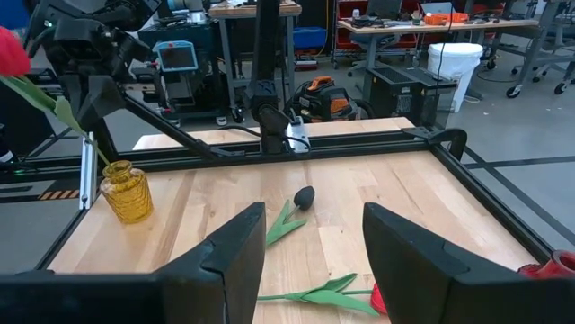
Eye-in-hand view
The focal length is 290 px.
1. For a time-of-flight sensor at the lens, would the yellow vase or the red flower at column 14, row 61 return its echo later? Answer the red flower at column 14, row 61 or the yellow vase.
the yellow vase
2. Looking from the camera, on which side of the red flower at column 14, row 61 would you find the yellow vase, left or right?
right
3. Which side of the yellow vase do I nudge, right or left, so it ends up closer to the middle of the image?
left
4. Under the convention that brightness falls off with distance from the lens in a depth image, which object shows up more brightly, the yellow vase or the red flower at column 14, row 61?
the red flower
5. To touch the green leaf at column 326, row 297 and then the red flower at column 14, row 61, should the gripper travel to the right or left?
left
